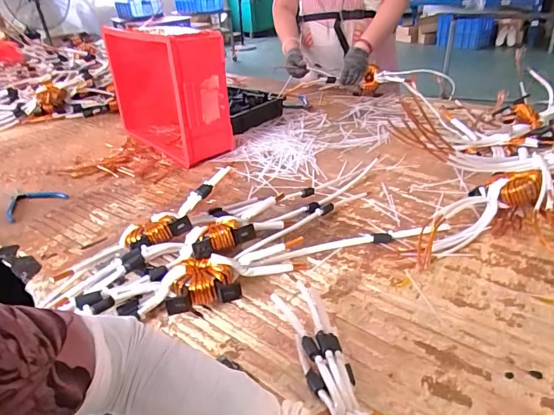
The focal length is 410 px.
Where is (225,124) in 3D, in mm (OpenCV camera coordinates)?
(-128, -208, 1035)

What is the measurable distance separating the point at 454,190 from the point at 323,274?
37.4 centimetres

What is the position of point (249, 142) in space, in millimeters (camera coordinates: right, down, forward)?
(-72, -175, 1097)

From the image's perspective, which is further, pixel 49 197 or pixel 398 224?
pixel 49 197

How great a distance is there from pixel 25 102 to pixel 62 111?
121mm

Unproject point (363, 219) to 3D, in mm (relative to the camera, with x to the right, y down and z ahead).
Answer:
(162, 22, 756)

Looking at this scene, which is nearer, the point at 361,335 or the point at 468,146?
the point at 361,335

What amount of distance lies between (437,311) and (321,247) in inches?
8.16

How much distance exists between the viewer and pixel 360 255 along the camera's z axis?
66.6 centimetres

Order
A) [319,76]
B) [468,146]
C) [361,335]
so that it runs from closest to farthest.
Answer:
[361,335]
[468,146]
[319,76]

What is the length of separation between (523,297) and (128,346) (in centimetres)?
51.7

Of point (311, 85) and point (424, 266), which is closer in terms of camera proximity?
point (424, 266)

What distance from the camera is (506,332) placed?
51.8 centimetres

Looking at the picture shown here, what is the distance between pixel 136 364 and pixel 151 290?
246 mm

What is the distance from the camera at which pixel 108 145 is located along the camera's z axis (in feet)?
3.799

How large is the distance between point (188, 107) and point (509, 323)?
760mm

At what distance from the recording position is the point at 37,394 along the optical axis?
0.271 meters

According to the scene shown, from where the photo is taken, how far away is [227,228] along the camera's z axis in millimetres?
639

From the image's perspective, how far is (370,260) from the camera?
0.654m

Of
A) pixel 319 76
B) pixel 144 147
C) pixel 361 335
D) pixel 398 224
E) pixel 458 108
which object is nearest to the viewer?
pixel 361 335

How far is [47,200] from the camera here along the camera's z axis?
89.3 centimetres

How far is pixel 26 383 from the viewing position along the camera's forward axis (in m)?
0.265

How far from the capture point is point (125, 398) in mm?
334
